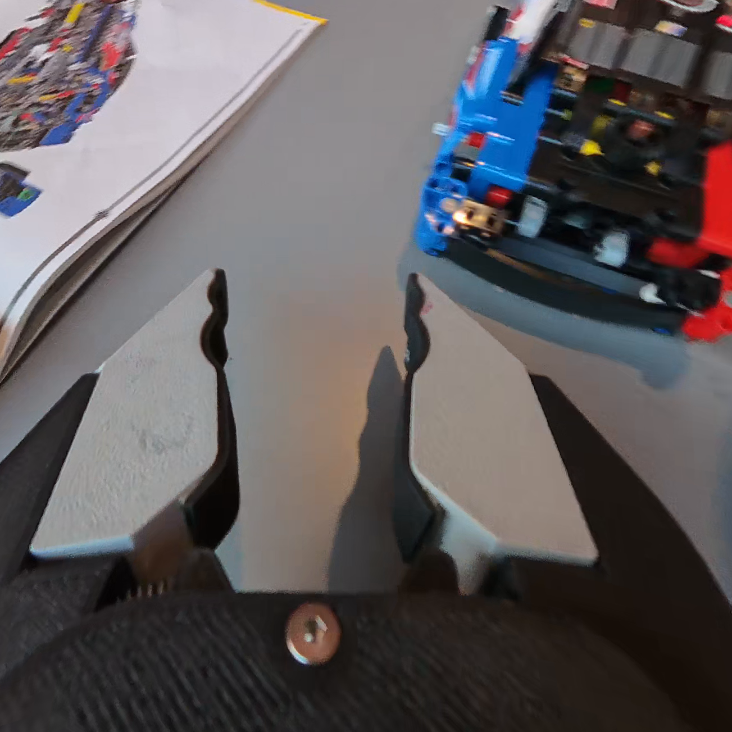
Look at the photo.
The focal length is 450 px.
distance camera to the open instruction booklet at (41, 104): 20.2 centimetres
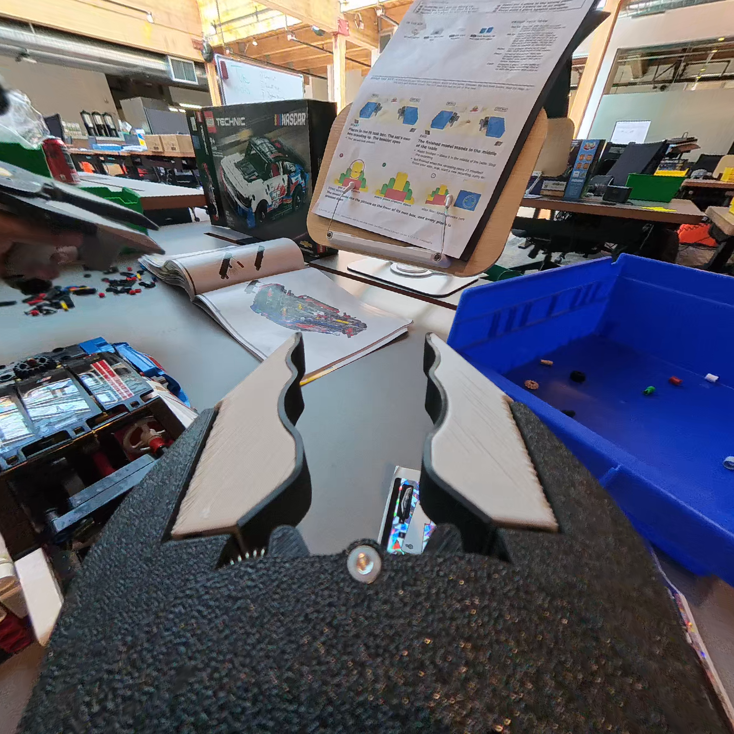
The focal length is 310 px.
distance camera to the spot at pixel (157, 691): 3.9 centimetres
